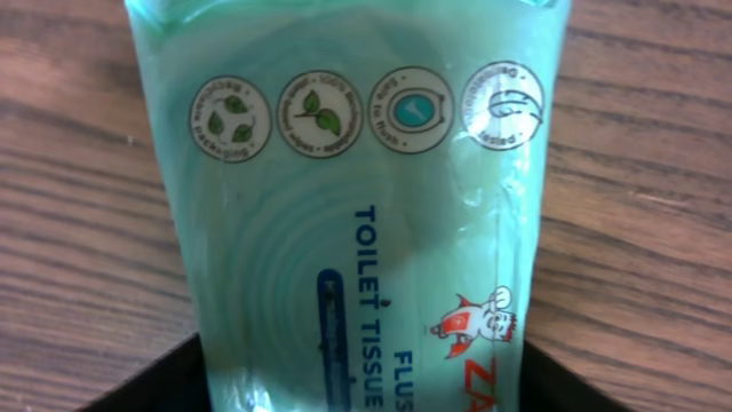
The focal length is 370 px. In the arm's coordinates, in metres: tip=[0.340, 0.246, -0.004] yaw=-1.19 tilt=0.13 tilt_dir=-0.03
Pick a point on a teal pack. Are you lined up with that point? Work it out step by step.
Teal pack: at (351, 112)
Going straight down, the gripper lands at: (361, 333)
Error right in the image ~ -0.003 m
Error up in the image ~ 0.058 m
Image right, in the arm's axes = (cos(yaw), sin(yaw)) = (cos(-1.19), sin(-1.19)) = (0.372, -0.928)
Image up, in the arm's axes = (-sin(yaw), cos(yaw)) = (0.928, 0.372)
Move = error right * image right + error up * image up = -0.003 * (0.372, -0.928) + 0.058 * (0.928, 0.372) = (0.053, 0.024) m
Target = tip + move = (0.340, 0.246) + (0.053, 0.024) = (0.393, 0.270) m
Length of the move = sqrt(0.053**2 + 0.024**2) = 0.058 m
Lined up (within 0.02 m)? 0.058 >= 0.02, so no
